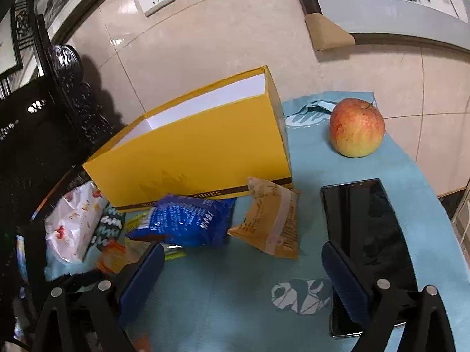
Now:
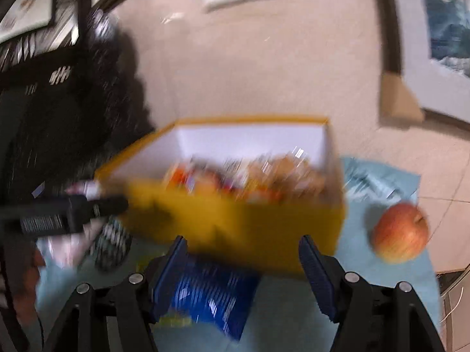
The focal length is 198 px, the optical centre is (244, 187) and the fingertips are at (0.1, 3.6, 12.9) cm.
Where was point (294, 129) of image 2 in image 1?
[241, 83]
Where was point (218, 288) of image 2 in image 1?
[192, 206]
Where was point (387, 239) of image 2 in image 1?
[340, 132]
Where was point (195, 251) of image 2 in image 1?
[173, 192]
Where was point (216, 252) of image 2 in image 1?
[191, 188]
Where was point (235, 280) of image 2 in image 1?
[211, 201]
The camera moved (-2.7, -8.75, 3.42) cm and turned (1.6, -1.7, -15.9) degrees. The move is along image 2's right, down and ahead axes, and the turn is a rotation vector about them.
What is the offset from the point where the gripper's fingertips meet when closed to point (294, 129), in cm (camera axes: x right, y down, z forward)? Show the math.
In image 1: (241, 83)
Lens distortion: too large to triangulate
Depth by eye ≈ 32.8 cm
Right of the camera ≈ 8.6 cm
Down from the camera ≈ -10.2 cm
From the fingertips = (right, down, depth) - fingertips = (8.6, -10.2, 32.8) - (0.1, 3.6, 12.9) = (8.5, -13.8, 19.9) cm
Between the fingers? no
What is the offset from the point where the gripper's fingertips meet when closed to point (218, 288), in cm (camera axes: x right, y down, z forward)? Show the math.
In image 1: (192, 206)
Lens distortion: too large to triangulate
Depth by eye ≈ 17.2 cm
Right of the camera ≈ -2.6 cm
Down from the camera ≈ 9.7 cm
From the fingertips = (right, down, depth) - fingertips = (-2.6, 9.7, 17.2) - (0.1, 3.6, 12.9) = (-2.7, 6.1, 4.3) cm
Between the fingers? no
